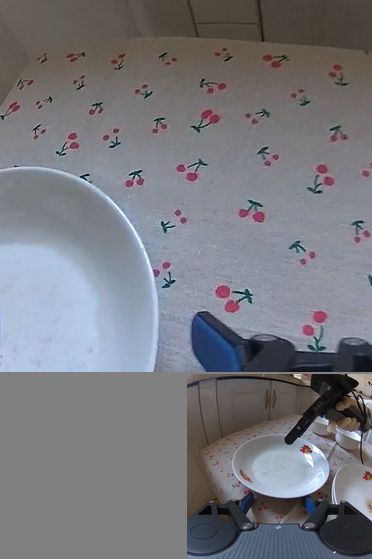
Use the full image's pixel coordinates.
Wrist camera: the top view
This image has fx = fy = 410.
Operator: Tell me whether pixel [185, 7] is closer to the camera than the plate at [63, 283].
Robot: Nope.
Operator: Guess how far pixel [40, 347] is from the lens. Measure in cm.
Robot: 18.2 centimetres.
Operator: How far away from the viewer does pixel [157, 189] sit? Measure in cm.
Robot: 22.0 centimetres.
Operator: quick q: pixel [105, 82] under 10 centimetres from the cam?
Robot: Nope.
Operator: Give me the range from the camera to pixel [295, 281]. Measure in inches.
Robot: 7.1 inches.
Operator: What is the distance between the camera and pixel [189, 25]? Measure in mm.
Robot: 502 millimetres.
